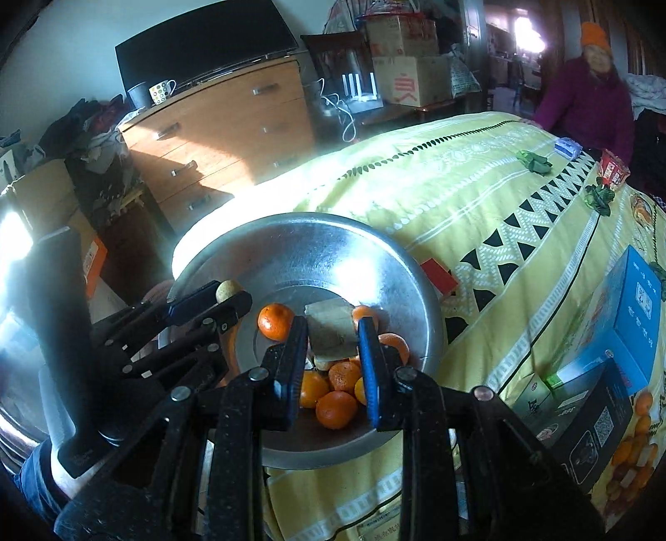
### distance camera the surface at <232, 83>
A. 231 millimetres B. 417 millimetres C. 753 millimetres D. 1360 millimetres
C

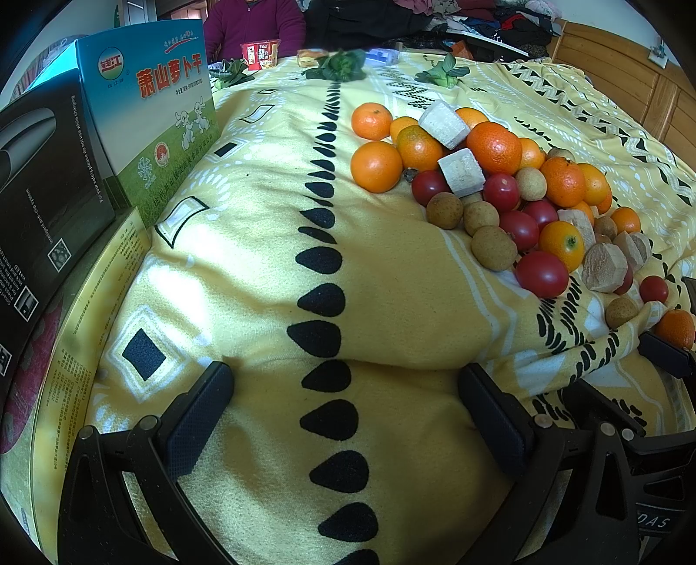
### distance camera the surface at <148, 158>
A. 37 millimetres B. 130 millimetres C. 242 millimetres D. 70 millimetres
B

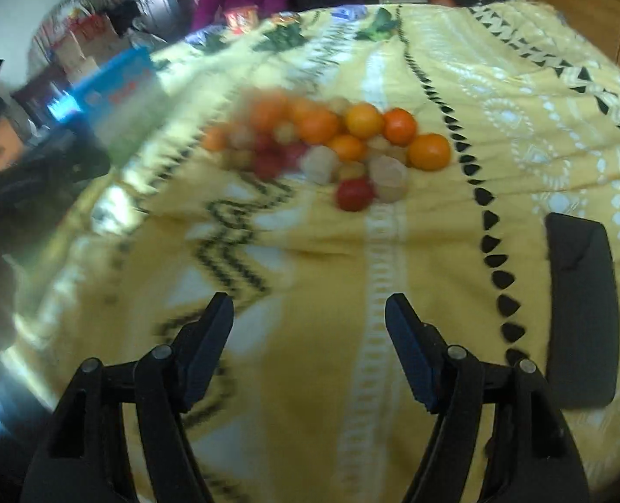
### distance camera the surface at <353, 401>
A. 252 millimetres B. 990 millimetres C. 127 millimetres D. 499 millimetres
C

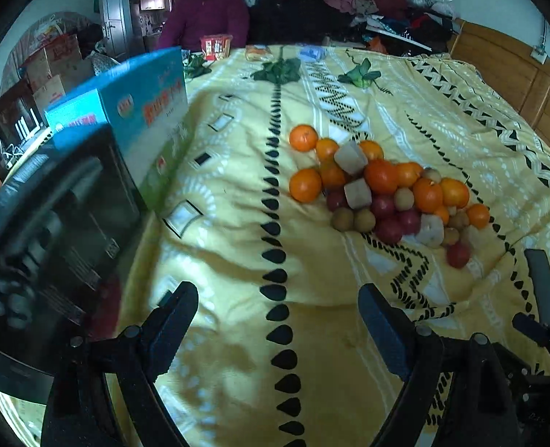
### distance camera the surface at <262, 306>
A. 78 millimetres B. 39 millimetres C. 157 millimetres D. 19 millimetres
C

